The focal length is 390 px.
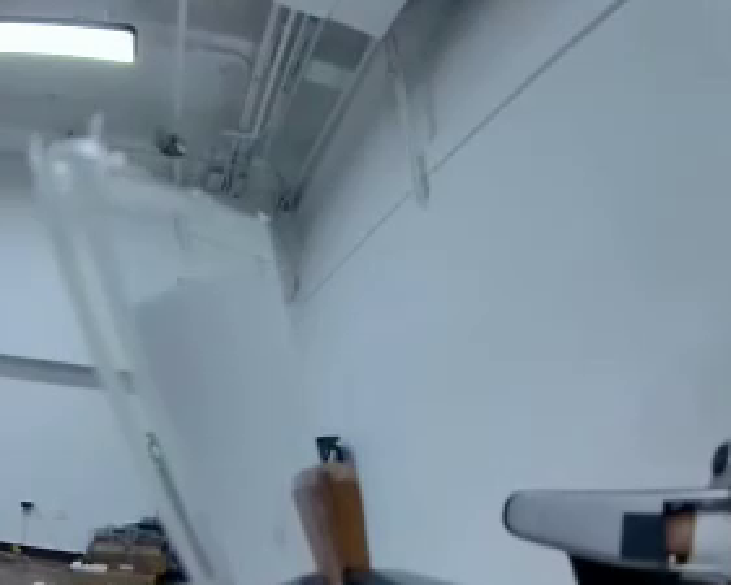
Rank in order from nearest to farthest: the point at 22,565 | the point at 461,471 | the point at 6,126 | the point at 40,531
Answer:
the point at 461,471 < the point at 22,565 < the point at 40,531 < the point at 6,126

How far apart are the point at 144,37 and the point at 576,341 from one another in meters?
2.544

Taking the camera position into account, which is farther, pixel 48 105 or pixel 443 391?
pixel 48 105

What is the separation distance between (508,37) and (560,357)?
1.022 meters

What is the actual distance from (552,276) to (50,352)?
2831 millimetres

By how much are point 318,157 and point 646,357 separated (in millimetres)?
2372

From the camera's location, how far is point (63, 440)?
2.035 m

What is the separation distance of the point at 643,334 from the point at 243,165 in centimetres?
265.7

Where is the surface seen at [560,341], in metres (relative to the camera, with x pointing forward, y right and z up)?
(0.803, 0.411, -0.091)

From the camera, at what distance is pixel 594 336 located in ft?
2.407

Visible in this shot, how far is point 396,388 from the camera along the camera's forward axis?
1357mm

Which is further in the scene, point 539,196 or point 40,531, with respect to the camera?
point 40,531

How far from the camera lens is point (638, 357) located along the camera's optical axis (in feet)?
2.085

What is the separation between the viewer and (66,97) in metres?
2.165

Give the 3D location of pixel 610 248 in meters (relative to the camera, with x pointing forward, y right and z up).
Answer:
(0.748, 0.480, 0.101)

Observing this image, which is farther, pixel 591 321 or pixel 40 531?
pixel 40 531

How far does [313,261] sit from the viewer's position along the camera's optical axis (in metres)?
2.667

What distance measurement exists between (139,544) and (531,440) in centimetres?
231.5

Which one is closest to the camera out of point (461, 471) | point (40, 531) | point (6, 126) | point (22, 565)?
point (461, 471)

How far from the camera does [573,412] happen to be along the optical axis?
0.725 metres

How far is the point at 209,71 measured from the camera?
221.8cm

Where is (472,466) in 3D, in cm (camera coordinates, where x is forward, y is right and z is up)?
(92.7, 28.1, -42.8)

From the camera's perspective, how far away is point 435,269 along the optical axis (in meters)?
1.317
